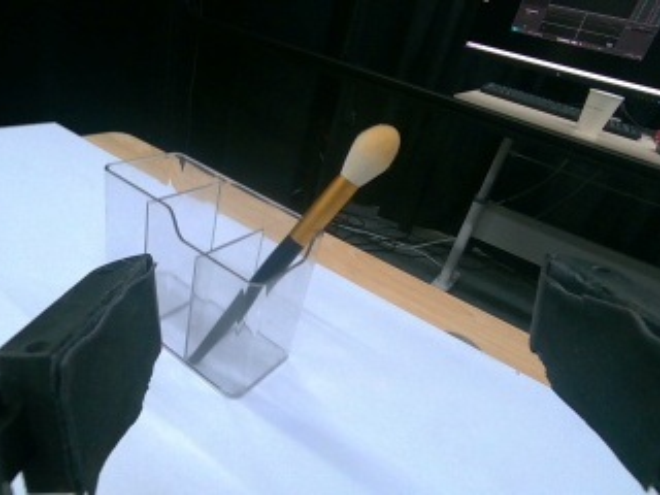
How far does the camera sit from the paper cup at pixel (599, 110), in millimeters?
Roughly 1105 millimeters

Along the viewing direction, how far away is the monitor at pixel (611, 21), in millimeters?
Roughly 1317 millimeters

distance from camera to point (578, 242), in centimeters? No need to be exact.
Roughly 154 centimeters

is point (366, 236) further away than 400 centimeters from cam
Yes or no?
No

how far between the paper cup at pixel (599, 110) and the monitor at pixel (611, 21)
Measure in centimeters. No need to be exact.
Roughly 41 centimeters

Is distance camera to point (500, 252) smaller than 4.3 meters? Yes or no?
Yes

